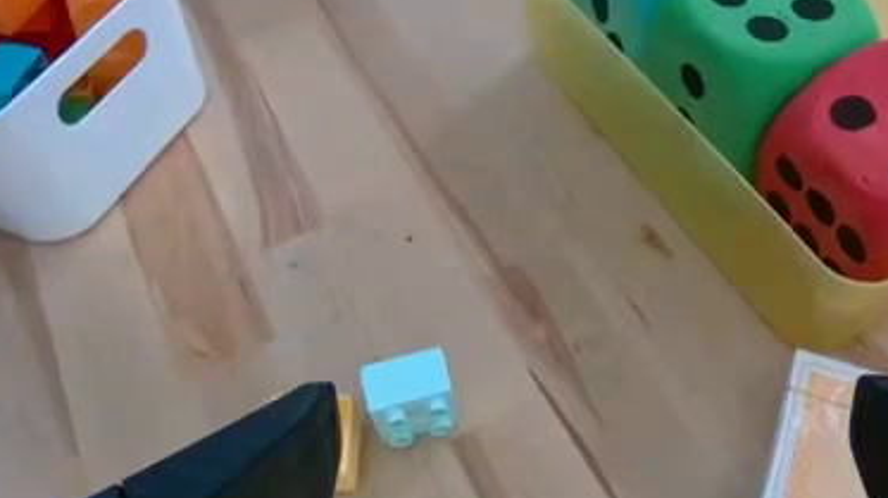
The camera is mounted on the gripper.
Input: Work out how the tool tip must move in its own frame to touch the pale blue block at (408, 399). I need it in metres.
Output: 0.059 m to the left / 0.082 m down / 0.157 m forward
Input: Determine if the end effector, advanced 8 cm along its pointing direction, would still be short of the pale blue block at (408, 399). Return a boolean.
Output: true
